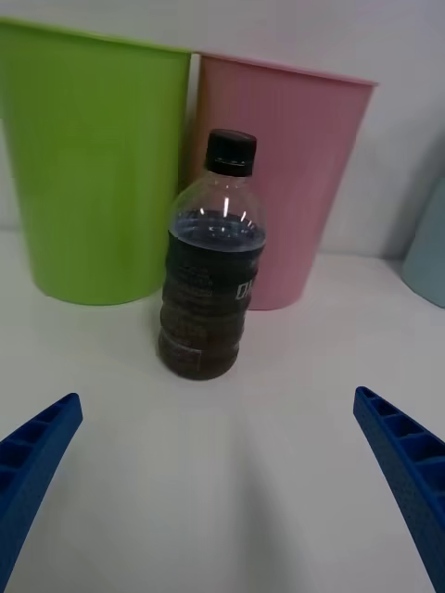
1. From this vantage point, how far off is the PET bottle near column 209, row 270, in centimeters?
Around 24.0 centimeters
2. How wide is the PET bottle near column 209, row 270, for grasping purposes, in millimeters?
Around 64 millimeters
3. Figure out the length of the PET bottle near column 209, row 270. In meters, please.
Around 0.186 meters
